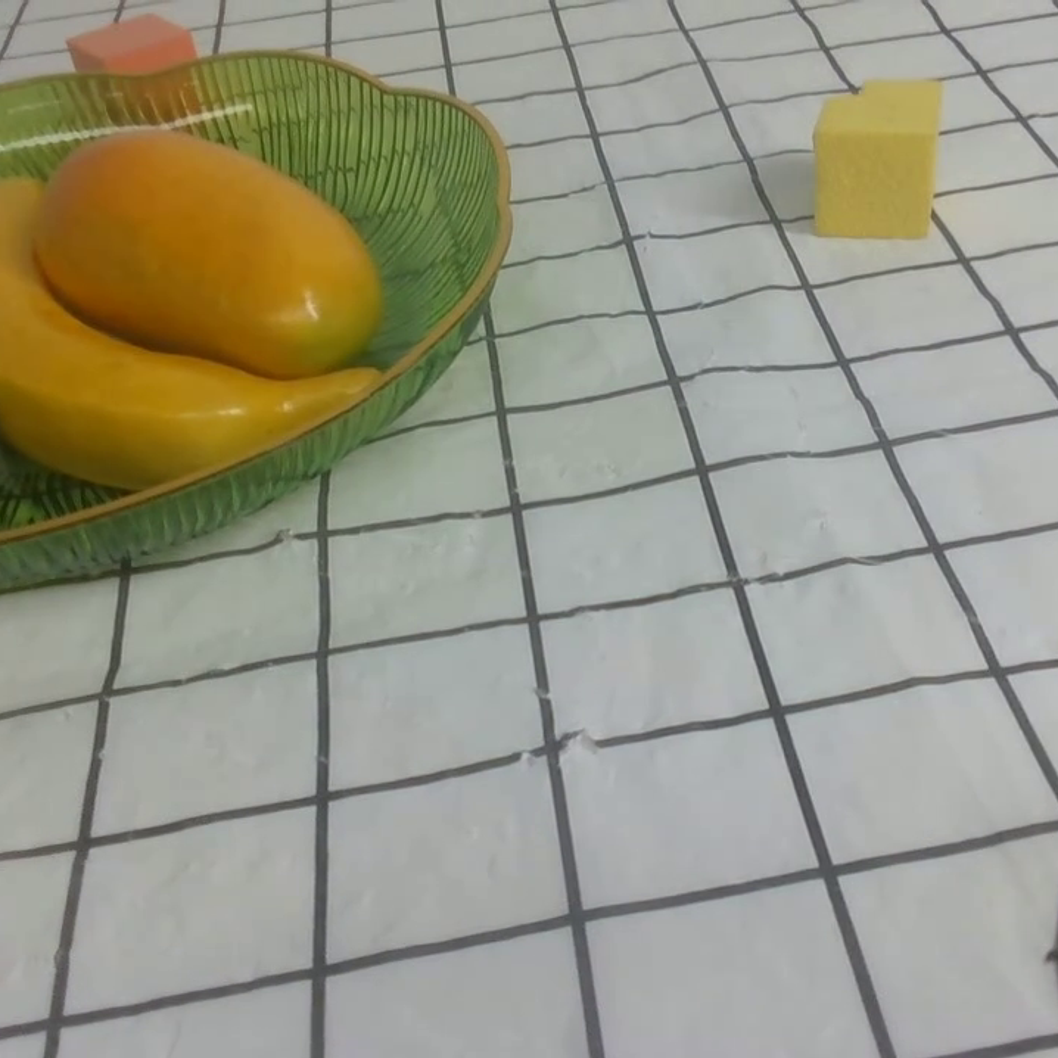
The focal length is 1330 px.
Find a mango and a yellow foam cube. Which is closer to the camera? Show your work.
Mango: at (202, 255), depth ~ 35.2 cm
Yellow foam cube: at (877, 127), depth ~ 39.9 cm
Depths: 35.2 < 39.9
Answer: mango
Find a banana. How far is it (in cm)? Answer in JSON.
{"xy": [130, 417], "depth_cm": 32.9}
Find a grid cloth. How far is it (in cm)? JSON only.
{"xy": [563, 756], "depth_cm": 27.7}
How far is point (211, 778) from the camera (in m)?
0.281
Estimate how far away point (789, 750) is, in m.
0.273
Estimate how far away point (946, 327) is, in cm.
38.0
